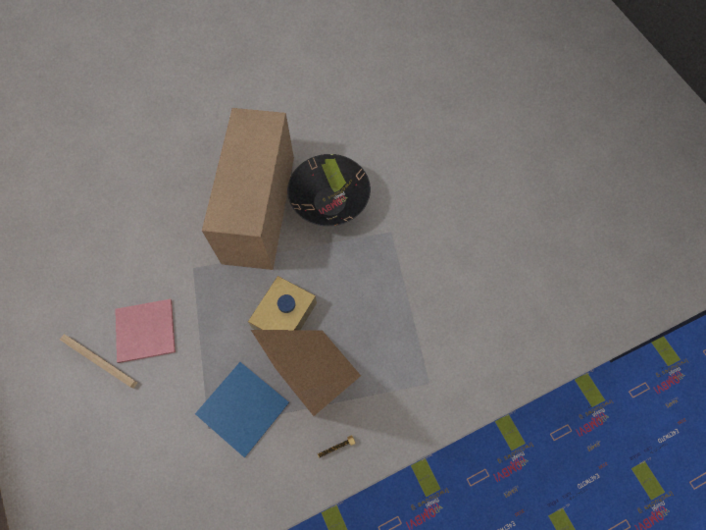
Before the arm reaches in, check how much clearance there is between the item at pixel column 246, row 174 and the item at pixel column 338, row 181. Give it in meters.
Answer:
about 0.007 m
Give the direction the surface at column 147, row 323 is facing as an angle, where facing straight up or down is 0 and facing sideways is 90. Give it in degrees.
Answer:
about 0°
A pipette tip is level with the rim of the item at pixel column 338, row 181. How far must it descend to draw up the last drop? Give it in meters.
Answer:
about 0.037 m
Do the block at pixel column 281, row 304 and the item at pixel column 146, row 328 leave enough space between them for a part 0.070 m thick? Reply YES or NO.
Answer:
YES
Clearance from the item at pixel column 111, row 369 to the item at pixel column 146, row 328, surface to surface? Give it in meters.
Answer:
about 0.007 m
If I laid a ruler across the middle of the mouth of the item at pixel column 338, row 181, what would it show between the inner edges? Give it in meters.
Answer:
about 0.122 m
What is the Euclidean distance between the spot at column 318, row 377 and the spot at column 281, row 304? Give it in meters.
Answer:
about 0.160 m
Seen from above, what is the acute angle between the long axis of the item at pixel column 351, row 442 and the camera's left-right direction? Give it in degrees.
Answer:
about 24°
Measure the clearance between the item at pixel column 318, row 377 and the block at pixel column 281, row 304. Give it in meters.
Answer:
about 0.010 m
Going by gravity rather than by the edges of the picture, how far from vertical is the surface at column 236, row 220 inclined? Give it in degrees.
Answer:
about 90°
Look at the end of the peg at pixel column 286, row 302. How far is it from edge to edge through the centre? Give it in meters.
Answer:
about 0.025 m
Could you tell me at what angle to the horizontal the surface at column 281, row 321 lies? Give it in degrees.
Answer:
about 0°
